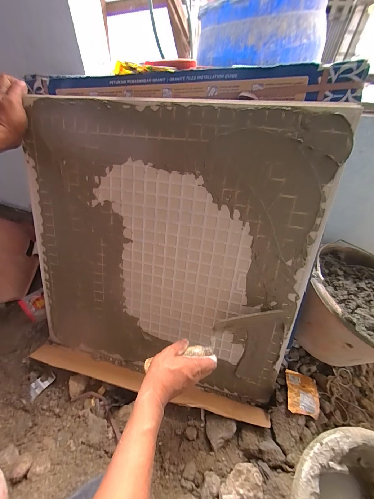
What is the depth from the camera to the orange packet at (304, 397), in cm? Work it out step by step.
Opposite edges: (286, 369), (316, 419)
True size parallel to the image plane: about 13.3 cm
Apparent size = sqrt((316 - 286)^2 + (419 - 369)^2) = 58 px
Focal length: about 210 px
Depth = focal length * true size / apparent size = 210 * 13.3 / 58 = 48.2 cm
